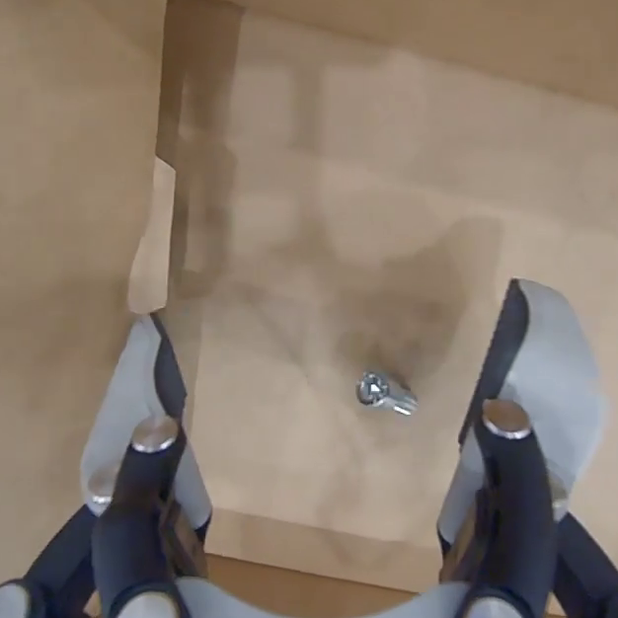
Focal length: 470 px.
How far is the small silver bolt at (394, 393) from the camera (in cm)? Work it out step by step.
Physical span ≈ 1.9 cm
Opposite edges: (357, 385), (415, 398)
Apparent span = √((415 − 357)² + (398 − 385)²) = 59 px
Depth = focal length × physical span / apparent span = 470 × 1.9 / 59 = 15.1 cm
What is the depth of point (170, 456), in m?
0.086
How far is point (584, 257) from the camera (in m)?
0.132
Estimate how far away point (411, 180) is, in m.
0.123
